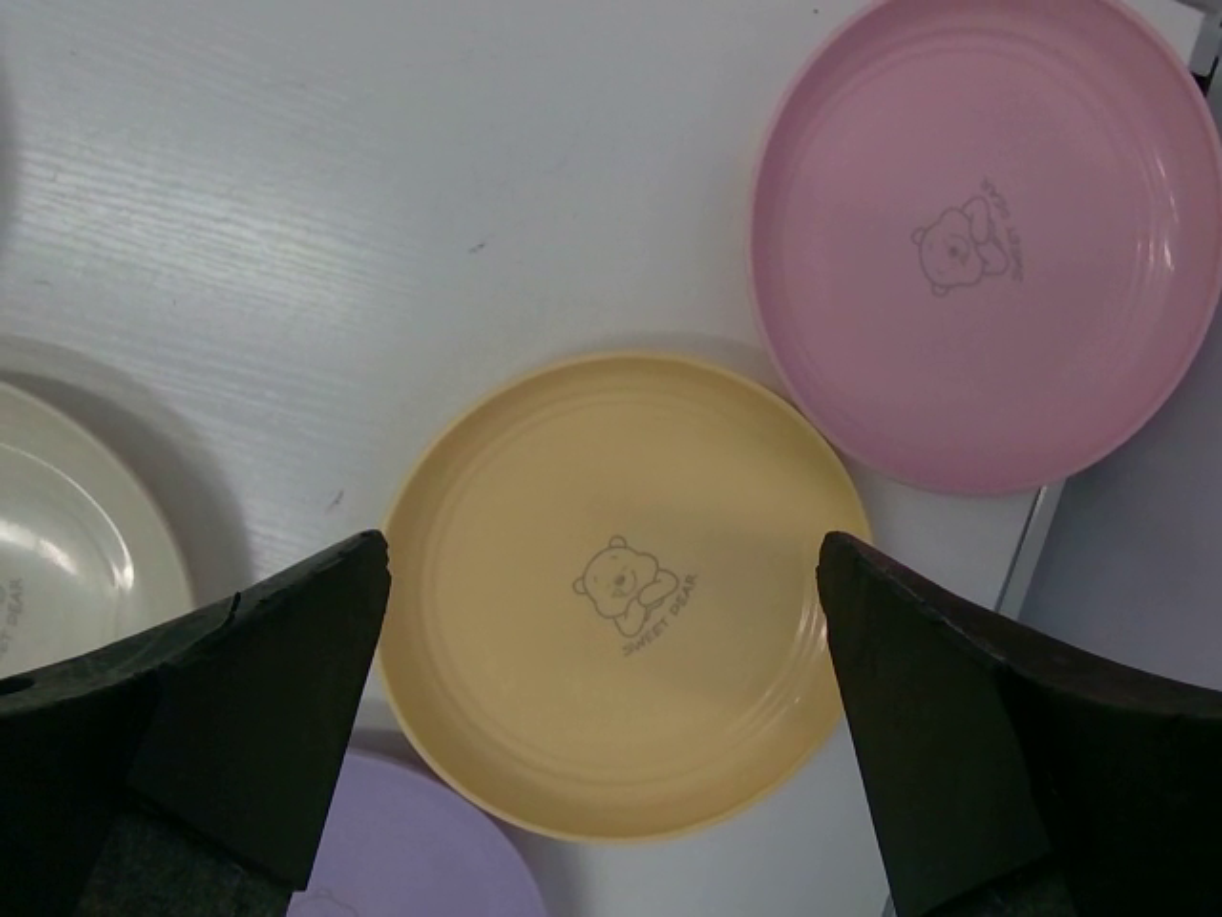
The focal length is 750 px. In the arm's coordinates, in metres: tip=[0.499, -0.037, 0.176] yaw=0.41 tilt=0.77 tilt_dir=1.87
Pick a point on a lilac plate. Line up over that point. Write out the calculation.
Lilac plate: at (409, 849)
Going straight down, the gripper lands at: (577, 458)
Gap right in the image ≈ -0.072 m
Gap up in the image ≈ -0.166 m
Image right, in the arm's axes = (cos(yaw), sin(yaw)) = (cos(0.41), sin(0.41)) = (0.917, 0.399)
Image up, in the arm's axes = (-sin(yaw), cos(yaw)) = (-0.399, 0.917)
Move = gap right × image right + gap up × image up = -0.072 × (0.917, 0.399) + (-0.166) × (-0.399, 0.917) = (0.000, -0.181) m
Target = tip + move = (0.499, -0.037) + (0.000, -0.181) = (0.499, -0.218) m
Distance to move = √(0.000² + (-0.181)²) = 0.181 m
Lined up to begin with (within 0.02 m)? 0.181 ≥ 0.02, so no
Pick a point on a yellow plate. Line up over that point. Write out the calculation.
Yellow plate: at (604, 660)
Going straight down, the gripper lands at: (577, 458)
Gap right in the image ≈ 0.011 m
Gap up in the image ≈ -0.085 m
Image right, in the arm's axes = (cos(yaw), sin(yaw)) = (cos(0.41), sin(0.41)) = (0.917, 0.399)
Image up, in the arm's axes = (-sin(yaw), cos(yaw)) = (-0.399, 0.917)
Move = gap right × image right + gap up × image up = 0.011 × (0.917, 0.399) + (-0.085) × (-0.399, 0.917) = (0.044, -0.074) m
Target = tip + move = (0.499, -0.037) + (0.044, -0.074) = (0.543, -0.111) m
Distance to move = √(0.044² + (-0.074)²) = 0.086 m
Lined up to begin with (within 0.02 m)? 0.086 ≥ 0.02, so no
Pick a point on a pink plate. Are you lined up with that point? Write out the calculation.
Pink plate: at (986, 220)
Going straight down, the gripper lands at: (577, 458)
Gap right in the image ≈ 0.170 m
Gap up in the image ≈ 0.098 m
Image right, in the arm's axes = (cos(yaw), sin(yaw)) = (cos(0.41), sin(0.41)) = (0.917, 0.399)
Image up, in the arm's axes = (-sin(yaw), cos(yaw)) = (-0.399, 0.917)
Move = gap right × image right + gap up × image up = 0.170 × (0.917, 0.399) + 0.098 × (-0.399, 0.917) = (0.117, 0.158) m
Target = tip + move = (0.499, -0.037) + (0.117, 0.158) = (0.616, 0.121) m
Distance to move = √(0.117² + 0.158²) = 0.197 m
Lined up (within 0.02 m)? 0.197 ≥ 0.02, so no
